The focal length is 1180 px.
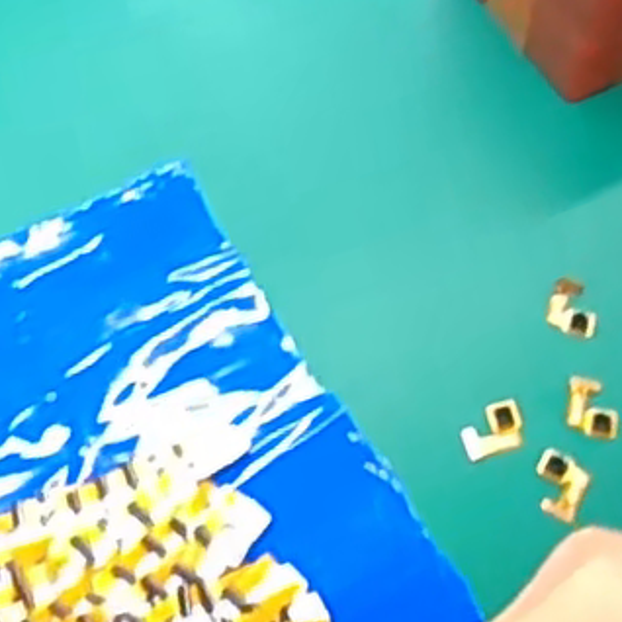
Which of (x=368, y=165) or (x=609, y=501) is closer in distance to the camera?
(x=609, y=501)

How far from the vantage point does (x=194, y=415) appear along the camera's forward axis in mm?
346

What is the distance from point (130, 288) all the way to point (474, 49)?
15.4 centimetres

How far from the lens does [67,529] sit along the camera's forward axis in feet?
1.086

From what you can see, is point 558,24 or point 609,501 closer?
point 609,501

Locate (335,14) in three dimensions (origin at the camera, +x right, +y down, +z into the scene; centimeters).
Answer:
(0.9, -11.0, 43.5)

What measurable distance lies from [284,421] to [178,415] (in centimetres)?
3.0

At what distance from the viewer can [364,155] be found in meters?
0.406

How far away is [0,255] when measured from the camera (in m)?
0.380

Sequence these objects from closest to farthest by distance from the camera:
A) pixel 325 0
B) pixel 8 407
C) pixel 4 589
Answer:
pixel 4 589
pixel 8 407
pixel 325 0

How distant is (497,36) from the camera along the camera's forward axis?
1.402 ft

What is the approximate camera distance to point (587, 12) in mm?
371

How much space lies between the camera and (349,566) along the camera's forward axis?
322 millimetres

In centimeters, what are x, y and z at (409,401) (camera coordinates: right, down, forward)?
(2.9, 2.7, 35.0)

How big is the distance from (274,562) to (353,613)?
2.5 centimetres

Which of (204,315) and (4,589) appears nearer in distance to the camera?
(4,589)

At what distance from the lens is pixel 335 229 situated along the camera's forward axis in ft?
1.284

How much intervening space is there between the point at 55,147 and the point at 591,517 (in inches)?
9.02

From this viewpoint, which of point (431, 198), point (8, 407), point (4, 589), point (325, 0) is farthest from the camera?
point (325, 0)

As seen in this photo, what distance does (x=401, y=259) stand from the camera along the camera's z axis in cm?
38.4

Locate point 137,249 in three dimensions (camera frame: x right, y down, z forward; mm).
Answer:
(-55, -20, 380)

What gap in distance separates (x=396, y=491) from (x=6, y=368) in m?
0.123

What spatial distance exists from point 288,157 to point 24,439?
13.2 centimetres
